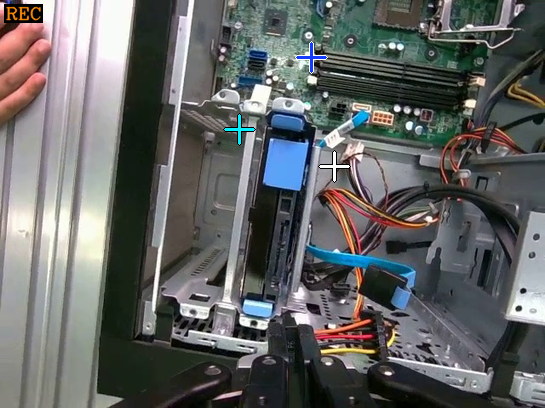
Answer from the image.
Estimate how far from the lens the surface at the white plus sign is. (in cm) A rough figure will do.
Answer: around 33 cm
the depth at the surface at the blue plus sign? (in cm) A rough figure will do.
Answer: around 29 cm
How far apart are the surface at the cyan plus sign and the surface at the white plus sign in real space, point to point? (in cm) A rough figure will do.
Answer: around 11 cm
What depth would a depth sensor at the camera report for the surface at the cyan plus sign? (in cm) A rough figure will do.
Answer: around 28 cm
